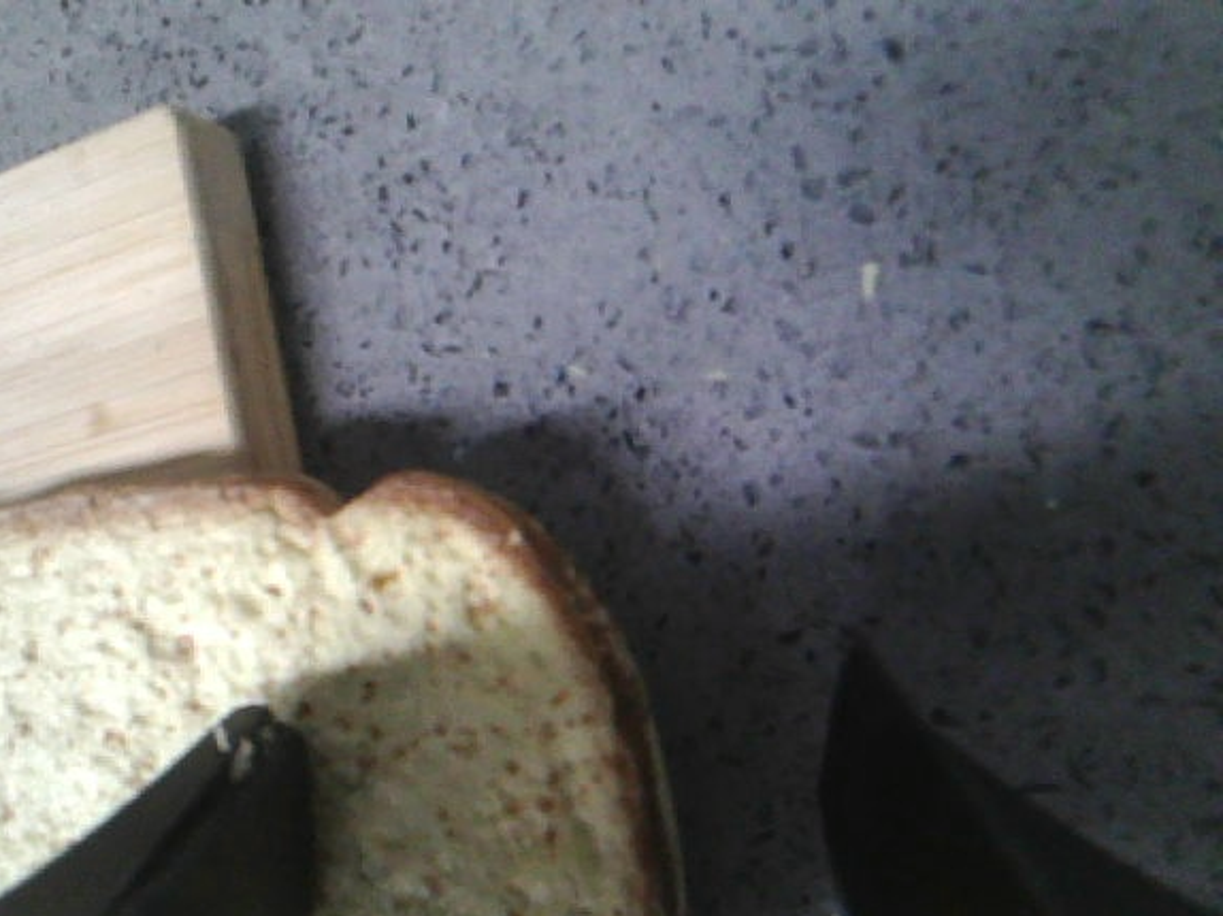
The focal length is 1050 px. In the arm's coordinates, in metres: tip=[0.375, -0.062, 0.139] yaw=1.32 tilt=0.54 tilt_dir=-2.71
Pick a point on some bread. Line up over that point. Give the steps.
Bread: pixel (56, 644)
Spot straight below the gripper: (561, 774)
Offset right in the image ≈ -0.070 m
Offset up in the image ≈ 0.014 m
Image right, in the arm's axes = (cos(yaw), sin(yaw)) = (cos(1.32), sin(1.32)) = (0.248, 0.969)
Image up, in the arm's axes = (-sin(yaw), cos(yaw)) = (-0.969, 0.248)
Move = offset right * image right + offset up * image up = -0.070 * (0.248, 0.969) + 0.014 * (-0.969, 0.248) = (-0.031, -0.064) m
Target = tip + move = (0.375, -0.062) + (-0.031, -0.064) = (0.344, -0.126) m
Length of the move = sqrt((-0.031)^2 + (-0.064)^2) = 0.071 m
Lined up before moving (within 0.02 m)? 0.071 >= 0.02, so no
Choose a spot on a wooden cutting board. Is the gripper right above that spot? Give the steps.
Wooden cutting board: pixel (64, 318)
Spot straight below the gripper: (561, 774)
Offset right in the image ≈ -0.083 m
Offset up in the image ≈ 0.061 m
Image right, in the arm's axes = (cos(yaw), sin(yaw)) = (cos(1.32), sin(1.32)) = (0.248, 0.969)
Image up, in the arm's axes = (-sin(yaw), cos(yaw)) = (-0.969, 0.248)
Move = offset right * image right + offset up * image up = -0.083 * (0.248, 0.969) + 0.061 * (-0.969, 0.248) = (-0.080, -0.065) m
Target = tip + move = (0.375, -0.062) + (-0.080, -0.065) = (0.295, -0.127) m
Length of the move = sqrt((-0.080)^2 + (-0.065)^2) = 0.103 m
Lined up (within 0.02 m)? 0.103 >= 0.02, so no
